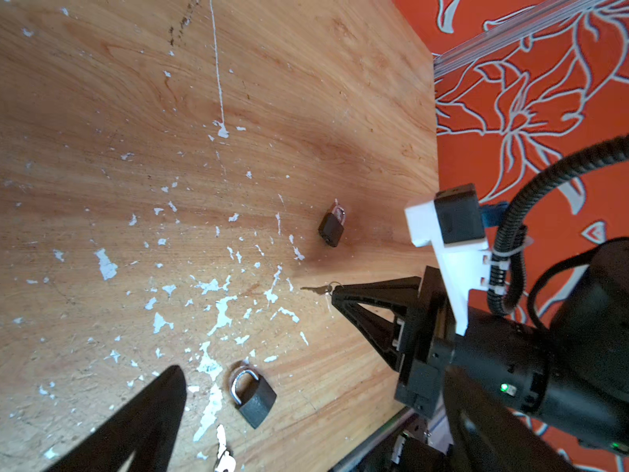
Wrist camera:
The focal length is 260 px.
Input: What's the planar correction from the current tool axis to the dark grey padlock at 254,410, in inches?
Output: 2.0 inches to the left and 6.2 inches down
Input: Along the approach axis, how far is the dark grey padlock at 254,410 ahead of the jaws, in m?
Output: 0.084 metres
